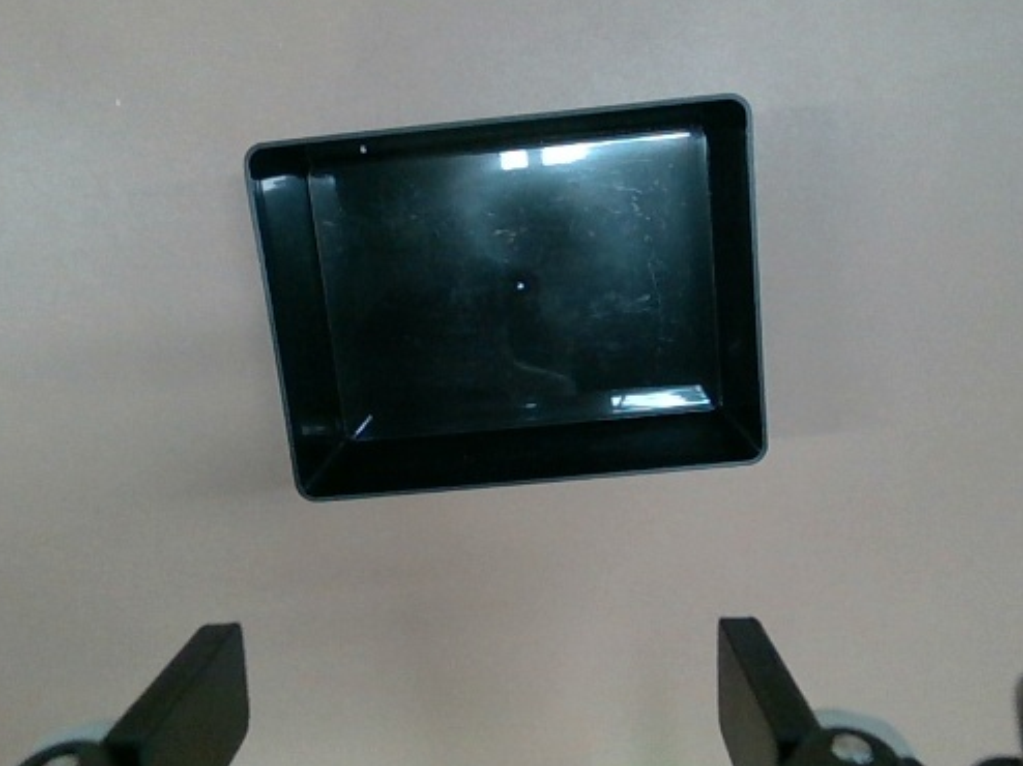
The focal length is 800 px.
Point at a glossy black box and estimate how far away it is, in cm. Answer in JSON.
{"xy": [514, 301], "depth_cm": 59.4}
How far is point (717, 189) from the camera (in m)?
0.565
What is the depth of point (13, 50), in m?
0.595
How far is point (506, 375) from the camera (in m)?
0.604
